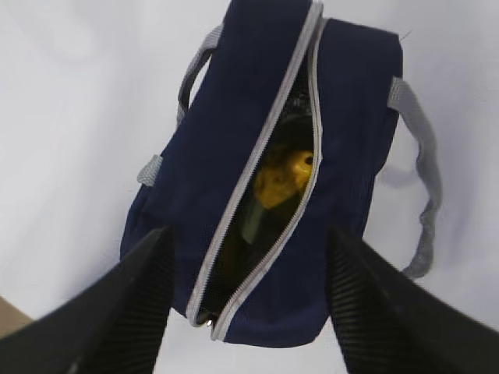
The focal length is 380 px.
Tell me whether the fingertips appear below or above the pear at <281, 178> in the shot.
below
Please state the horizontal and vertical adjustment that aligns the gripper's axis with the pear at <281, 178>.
3.0cm to the right and 5.6cm down
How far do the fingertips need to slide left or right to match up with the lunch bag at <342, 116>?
6.1cm to the right
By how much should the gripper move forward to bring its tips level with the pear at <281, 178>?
~17.5cm
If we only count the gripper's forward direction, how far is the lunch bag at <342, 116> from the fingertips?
~12.6cm
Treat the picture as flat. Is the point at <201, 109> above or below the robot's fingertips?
above
